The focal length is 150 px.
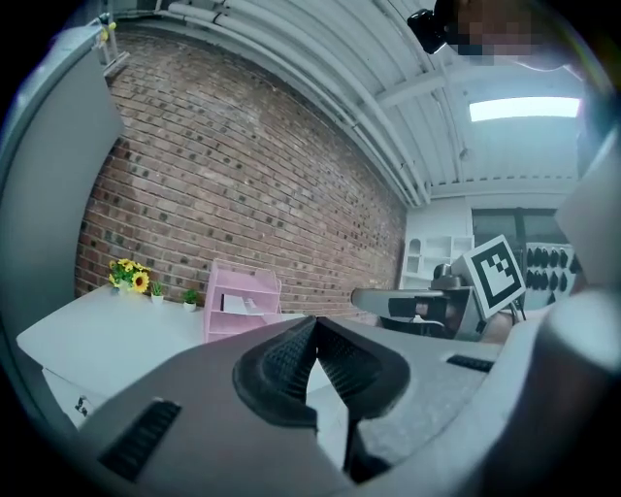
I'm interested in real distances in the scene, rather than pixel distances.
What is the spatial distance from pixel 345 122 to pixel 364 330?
1.765 metres

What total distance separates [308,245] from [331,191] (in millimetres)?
504

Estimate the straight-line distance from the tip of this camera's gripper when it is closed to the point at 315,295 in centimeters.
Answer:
106.9

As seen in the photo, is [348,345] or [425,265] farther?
[425,265]

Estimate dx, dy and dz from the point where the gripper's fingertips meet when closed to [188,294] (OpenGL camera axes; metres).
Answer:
(-0.601, -0.178, -0.454)

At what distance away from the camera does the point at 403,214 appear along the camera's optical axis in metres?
2.286

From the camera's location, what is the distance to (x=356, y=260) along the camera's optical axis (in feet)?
4.715

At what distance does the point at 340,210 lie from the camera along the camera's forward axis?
125.6 cm

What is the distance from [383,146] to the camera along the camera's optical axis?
1280mm

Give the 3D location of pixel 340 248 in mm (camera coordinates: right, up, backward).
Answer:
(246, -21, -1278)

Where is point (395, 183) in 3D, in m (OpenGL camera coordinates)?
(1.257, 0.951, -1.949)

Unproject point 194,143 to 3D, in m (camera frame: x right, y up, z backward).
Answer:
(-0.629, 0.554, -0.559)

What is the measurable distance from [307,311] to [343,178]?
1.206m

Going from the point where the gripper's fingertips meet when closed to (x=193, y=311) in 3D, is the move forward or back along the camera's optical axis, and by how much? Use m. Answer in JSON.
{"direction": "forward", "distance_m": 0.446}

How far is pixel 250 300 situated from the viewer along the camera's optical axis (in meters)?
0.559

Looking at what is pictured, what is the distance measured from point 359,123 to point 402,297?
1.684 meters

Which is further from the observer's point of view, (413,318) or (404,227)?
(404,227)

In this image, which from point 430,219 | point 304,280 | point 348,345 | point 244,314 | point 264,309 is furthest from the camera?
point 430,219

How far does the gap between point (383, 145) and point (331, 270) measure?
1.401m

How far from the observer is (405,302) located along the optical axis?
0.428 ft

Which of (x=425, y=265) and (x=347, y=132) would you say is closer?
(x=347, y=132)

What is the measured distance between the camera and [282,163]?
2.949ft

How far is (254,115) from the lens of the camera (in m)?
0.736

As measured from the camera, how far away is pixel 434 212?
2014mm

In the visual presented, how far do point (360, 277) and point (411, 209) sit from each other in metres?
1.850

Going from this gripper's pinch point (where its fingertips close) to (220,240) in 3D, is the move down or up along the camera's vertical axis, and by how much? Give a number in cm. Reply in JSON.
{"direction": "up", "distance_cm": 8.7}

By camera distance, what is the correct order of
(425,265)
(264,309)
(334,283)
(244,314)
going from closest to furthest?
1. (244,314)
2. (264,309)
3. (334,283)
4. (425,265)
